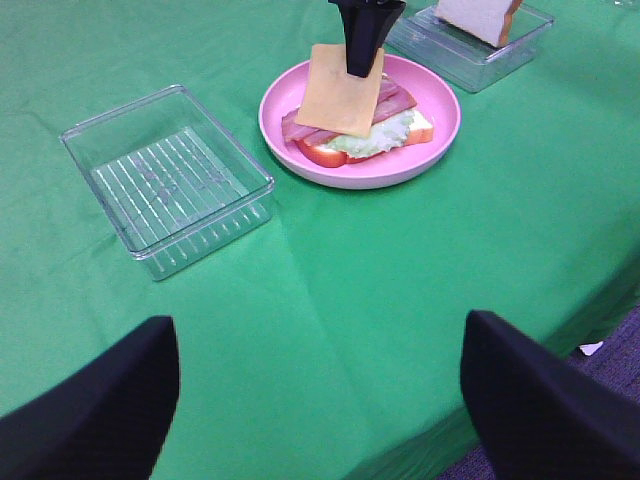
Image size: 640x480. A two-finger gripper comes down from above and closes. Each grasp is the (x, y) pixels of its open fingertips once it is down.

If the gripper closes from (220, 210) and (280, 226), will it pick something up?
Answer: Yes

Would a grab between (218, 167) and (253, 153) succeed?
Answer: Yes

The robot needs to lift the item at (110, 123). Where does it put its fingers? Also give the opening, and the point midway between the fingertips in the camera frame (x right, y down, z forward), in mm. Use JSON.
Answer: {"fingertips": [[214, 166], [246, 145]], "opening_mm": 42, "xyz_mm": [-88, -63, 500]}

